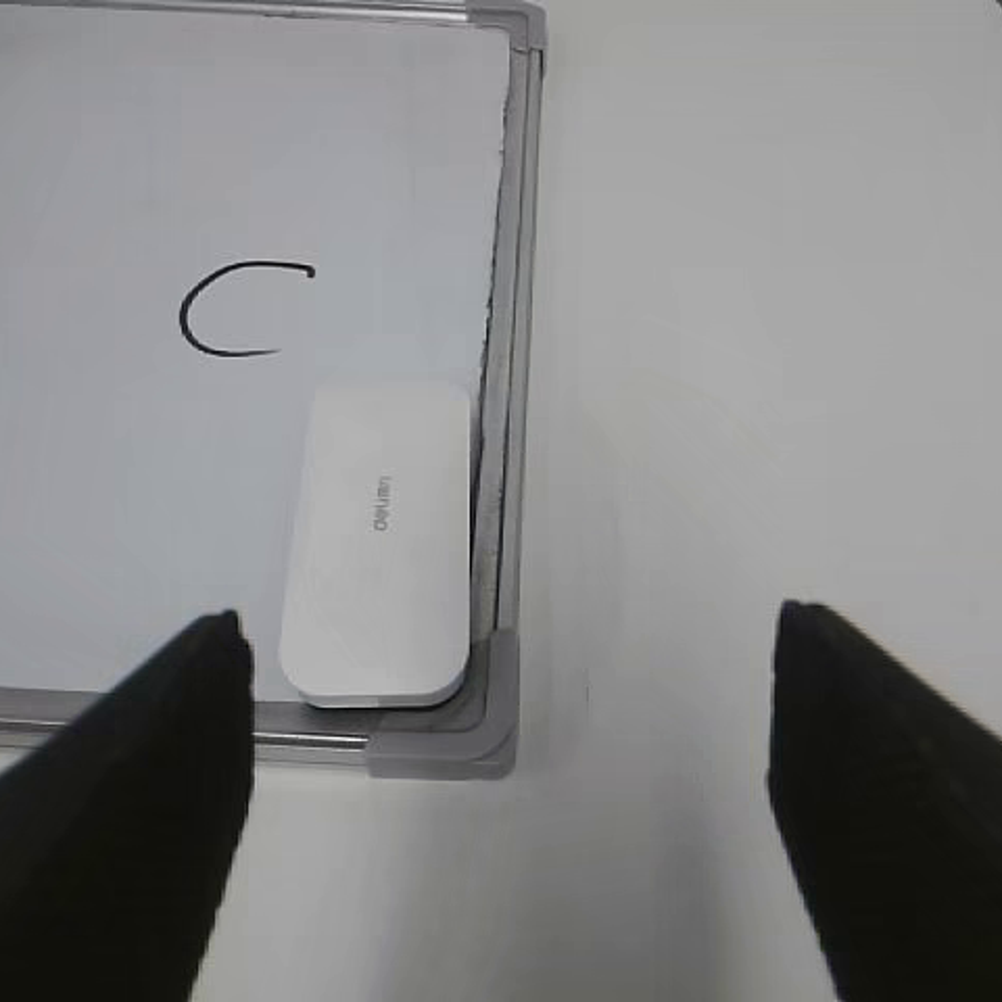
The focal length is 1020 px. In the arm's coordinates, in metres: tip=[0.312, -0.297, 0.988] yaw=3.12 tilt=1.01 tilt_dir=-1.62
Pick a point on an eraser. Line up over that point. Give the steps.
Eraser: at (378, 543)
Spot straight below the gripper: (460, 967)
Gap right in the picture ≈ -0.034 m
Gap up in the picture ≈ 0.146 m
Picture right, in the arm's axes = (cos(yaw), sin(yaw)) = (cos(3.12), sin(3.12)) = (-1.000, 0.022)
Picture up, in the arm's axes = (-sin(yaw), cos(yaw)) = (-0.022, -1.000)
Move = gap right × picture right + gap up × picture up = -0.034 × (-1.000, 0.022) + 0.146 × (-0.022, -1.000) = (0.031, -0.147) m
Target = tip + move = (0.312, -0.297) + (0.031, -0.147) = (0.343, -0.444) m
Length of the move = √(0.031² + (-0.147)²) = 0.150 m
Lined up before moving (within 0.02 m)? 0.150 ≥ 0.02, so no
